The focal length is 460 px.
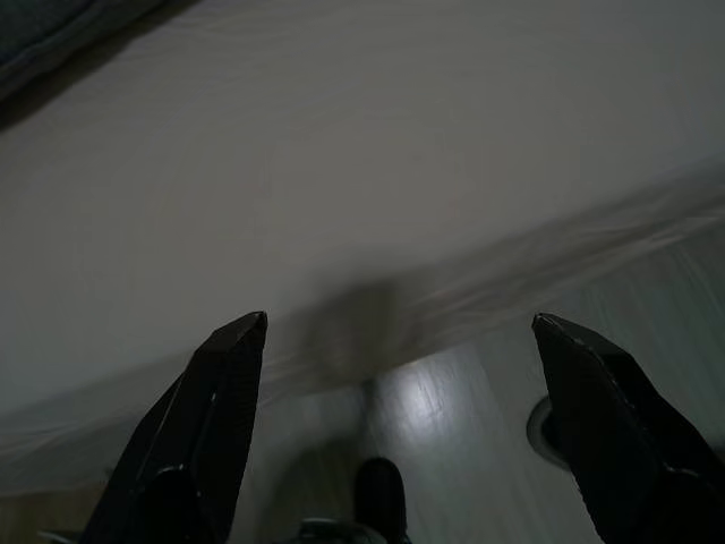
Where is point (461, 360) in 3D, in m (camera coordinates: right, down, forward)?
(0.143, 0.137, 0.660)

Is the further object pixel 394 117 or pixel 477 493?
pixel 477 493

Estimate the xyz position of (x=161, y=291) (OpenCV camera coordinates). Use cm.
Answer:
(-10.4, 1.3, 23.7)

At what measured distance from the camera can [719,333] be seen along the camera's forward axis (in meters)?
0.600

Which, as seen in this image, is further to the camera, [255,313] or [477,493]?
[477,493]

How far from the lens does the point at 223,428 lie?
7.8 centimetres

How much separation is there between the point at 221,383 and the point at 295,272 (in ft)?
0.525

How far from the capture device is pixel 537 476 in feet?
2.035

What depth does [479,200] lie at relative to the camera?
252mm

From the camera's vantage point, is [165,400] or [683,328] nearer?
[165,400]

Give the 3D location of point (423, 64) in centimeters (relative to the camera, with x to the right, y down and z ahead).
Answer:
(3.8, -12.5, 28.5)

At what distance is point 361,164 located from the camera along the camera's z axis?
0.259m

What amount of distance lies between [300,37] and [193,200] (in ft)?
0.427

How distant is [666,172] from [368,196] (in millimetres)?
170

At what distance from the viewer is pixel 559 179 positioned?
25.6cm

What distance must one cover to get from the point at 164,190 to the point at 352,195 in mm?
105

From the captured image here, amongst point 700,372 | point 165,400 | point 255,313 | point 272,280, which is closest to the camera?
point 165,400

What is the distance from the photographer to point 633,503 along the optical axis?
7.2cm

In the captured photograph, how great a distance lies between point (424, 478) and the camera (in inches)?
24.71

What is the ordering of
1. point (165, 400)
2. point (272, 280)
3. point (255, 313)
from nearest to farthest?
point (165, 400), point (255, 313), point (272, 280)

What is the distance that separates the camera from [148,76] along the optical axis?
0.286m

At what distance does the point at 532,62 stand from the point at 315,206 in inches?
6.47

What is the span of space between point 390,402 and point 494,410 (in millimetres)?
146
